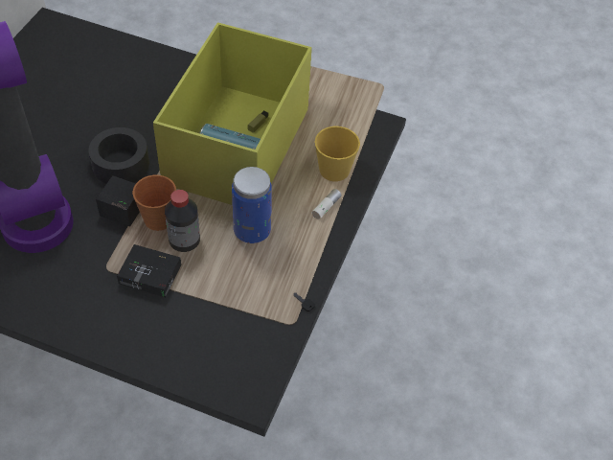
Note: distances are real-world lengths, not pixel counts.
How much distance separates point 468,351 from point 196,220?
3.323ft

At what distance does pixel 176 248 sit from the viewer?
5.148 feet

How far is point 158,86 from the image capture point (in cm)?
183.7

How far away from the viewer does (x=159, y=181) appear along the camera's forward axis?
1582 mm

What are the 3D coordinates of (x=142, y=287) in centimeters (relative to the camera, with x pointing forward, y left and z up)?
(150.7, 29.0, -10.1)

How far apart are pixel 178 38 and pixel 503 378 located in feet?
5.235

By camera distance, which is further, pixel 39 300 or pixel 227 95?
pixel 227 95

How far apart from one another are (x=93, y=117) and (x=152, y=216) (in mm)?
345

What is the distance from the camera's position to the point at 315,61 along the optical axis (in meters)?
2.911

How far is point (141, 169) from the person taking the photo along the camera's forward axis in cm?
166.4

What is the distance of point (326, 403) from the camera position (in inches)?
84.39

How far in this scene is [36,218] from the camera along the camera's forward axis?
152.6 cm

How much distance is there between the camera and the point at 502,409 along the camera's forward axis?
84.85 inches

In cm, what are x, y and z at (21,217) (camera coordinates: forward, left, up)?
(149.2, 49.8, 2.3)

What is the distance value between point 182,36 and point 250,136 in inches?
55.08

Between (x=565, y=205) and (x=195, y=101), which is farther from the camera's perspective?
(x=565, y=205)

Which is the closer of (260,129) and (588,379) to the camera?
(260,129)
